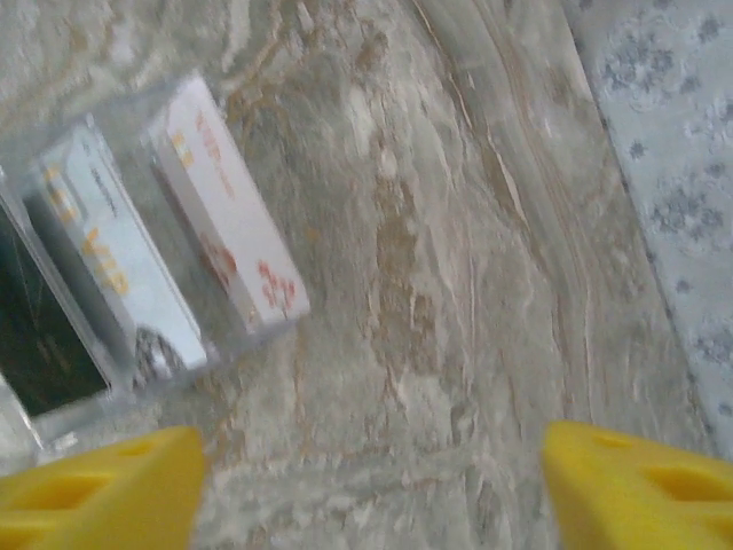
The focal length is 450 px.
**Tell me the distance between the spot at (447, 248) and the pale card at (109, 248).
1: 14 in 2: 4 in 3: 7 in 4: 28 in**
3

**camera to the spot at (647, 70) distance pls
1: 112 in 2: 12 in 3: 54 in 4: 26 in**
2

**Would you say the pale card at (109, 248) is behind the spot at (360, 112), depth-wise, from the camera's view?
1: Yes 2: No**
2

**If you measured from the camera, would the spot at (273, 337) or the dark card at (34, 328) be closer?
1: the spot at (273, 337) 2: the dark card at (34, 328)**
2

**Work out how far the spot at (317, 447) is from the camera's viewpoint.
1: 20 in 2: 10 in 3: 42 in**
2

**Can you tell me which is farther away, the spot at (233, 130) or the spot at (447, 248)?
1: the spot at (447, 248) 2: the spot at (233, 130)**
1

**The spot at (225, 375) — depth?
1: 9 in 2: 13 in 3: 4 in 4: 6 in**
1

